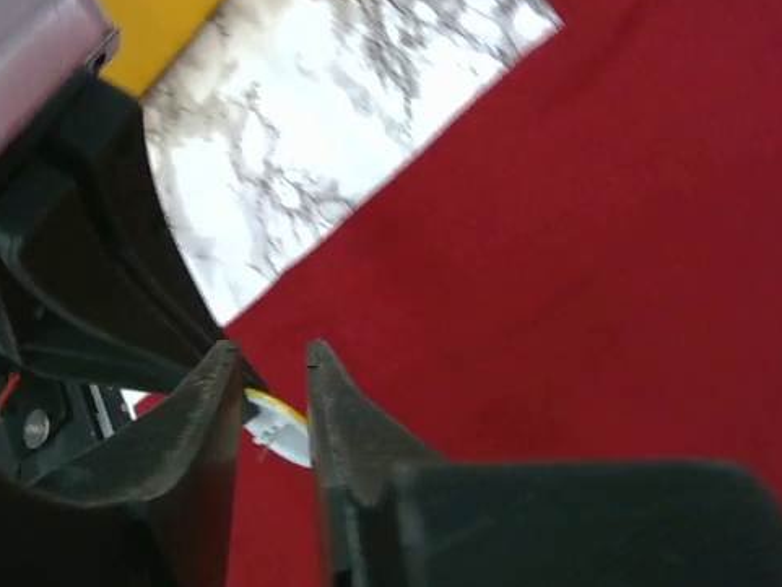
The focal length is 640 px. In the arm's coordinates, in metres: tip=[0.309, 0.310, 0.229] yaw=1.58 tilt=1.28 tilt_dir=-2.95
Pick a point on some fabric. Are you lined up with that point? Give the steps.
Fabric: at (581, 280)
Going straight down, the gripper lands at: (506, 434)
Offset right in the picture ≈ 0.047 m
Offset up in the picture ≈ 0.070 m
Picture right, in the arm's axes = (cos(yaw), sin(yaw)) = (cos(1.58), sin(1.58)) = (-0.009, 1.000)
Picture up, in the arm's axes = (-sin(yaw), cos(yaw)) = (-1.000, -0.009)
Move = offset right * picture right + offset up * picture up = 0.047 * (-0.009, 1.000) + 0.070 * (-1.000, -0.009) = (-0.070, 0.046) m
Goal = tip + move = (0.309, 0.310) + (-0.070, 0.046) = (0.239, 0.356) m
Length of the move = sqrt((-0.070)^2 + 0.046^2) = 0.084 m
Lined up (within 0.02 m)? 0.084 >= 0.02, so no
